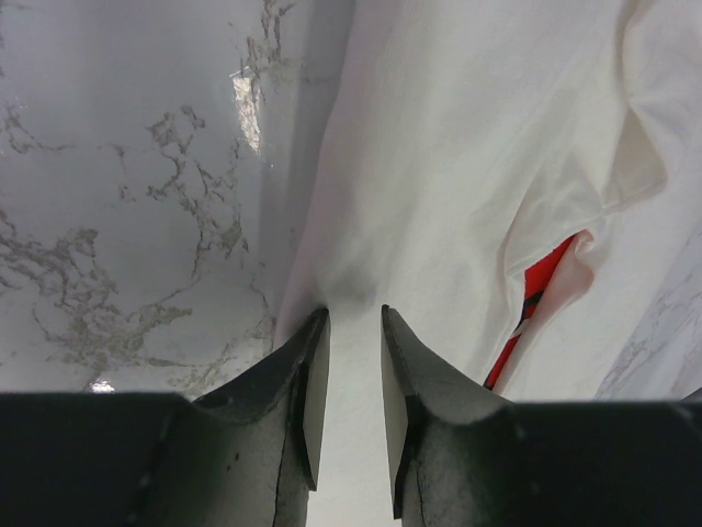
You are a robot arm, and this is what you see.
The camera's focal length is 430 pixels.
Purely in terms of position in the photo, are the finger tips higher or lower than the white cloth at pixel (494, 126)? lower
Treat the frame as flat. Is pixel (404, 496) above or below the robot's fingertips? below
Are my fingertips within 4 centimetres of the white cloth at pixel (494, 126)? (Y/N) N
